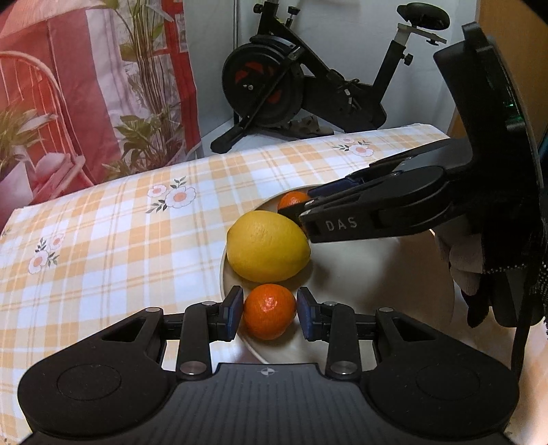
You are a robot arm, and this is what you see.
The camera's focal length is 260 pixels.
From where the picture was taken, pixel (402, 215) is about 11 centimetres away.
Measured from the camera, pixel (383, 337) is 8 centimetres away.
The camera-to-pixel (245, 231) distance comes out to 18 centimetres.
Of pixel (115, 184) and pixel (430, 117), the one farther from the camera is pixel (430, 117).
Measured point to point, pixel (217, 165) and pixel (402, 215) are 28 centimetres apart.
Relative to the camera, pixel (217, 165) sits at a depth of 34 centimetres.
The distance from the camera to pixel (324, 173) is 32 centimetres.
